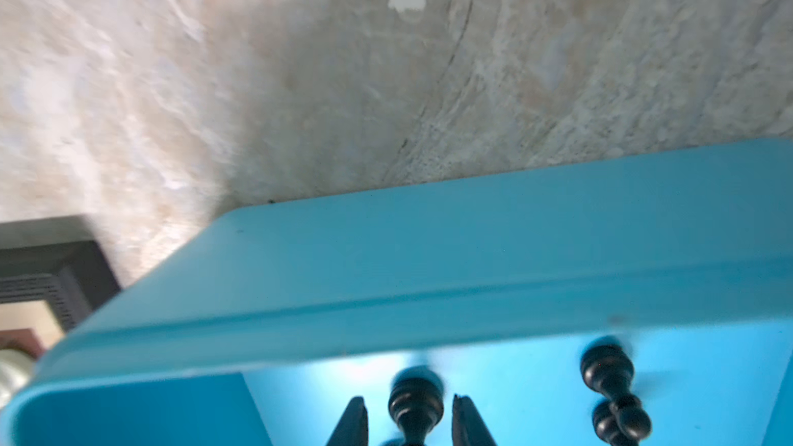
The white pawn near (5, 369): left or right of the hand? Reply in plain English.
To center on the white pawn near (5, 369), the arm must translate left.
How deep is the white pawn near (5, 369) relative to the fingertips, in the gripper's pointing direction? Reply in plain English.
Counting only the direction the gripper points, the white pawn near (5, 369) is ahead of the jaw tips by 1.8cm.
